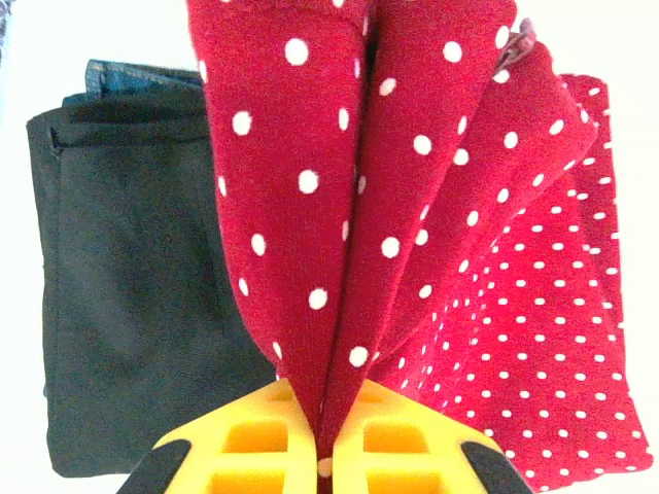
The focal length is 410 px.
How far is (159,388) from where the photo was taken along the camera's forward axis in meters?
0.200

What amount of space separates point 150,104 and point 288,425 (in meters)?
0.194

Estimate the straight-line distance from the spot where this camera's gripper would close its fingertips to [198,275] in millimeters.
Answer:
121

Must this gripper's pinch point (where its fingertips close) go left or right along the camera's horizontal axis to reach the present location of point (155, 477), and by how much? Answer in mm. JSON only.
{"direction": "left", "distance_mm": 24}

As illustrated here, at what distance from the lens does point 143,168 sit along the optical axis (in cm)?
19.5

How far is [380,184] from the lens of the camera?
6.4 cm

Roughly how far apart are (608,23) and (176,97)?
245mm

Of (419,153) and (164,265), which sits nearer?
(419,153)

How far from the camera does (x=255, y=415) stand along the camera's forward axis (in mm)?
72

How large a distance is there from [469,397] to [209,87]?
0.198 meters

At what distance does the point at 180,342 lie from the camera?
7.78 inches

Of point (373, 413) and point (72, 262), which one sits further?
point (72, 262)

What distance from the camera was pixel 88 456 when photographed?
202 millimetres

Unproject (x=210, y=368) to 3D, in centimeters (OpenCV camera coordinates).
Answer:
(-5.5, 5.8, 19.9)

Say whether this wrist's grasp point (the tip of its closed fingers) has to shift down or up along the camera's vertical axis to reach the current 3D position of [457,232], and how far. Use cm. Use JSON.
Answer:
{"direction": "up", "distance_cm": 3.8}

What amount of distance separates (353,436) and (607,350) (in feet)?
0.617

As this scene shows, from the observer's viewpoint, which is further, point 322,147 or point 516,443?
point 516,443

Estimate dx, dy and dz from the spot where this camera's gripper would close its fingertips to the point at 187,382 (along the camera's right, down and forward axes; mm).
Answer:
(-67, 31, 106)

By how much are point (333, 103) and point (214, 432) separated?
56 millimetres

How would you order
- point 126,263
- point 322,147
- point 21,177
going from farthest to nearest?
1. point 21,177
2. point 126,263
3. point 322,147

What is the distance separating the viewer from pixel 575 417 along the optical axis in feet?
0.637

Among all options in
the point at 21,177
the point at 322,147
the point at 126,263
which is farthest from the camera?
the point at 21,177

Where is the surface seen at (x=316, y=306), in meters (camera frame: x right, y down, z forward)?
(-0.001, 0.009, 0.066)

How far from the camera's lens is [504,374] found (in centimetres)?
20.4

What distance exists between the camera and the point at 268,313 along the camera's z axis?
0.068m

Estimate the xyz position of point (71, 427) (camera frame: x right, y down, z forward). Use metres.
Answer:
(-0.126, 0.089, 0.201)
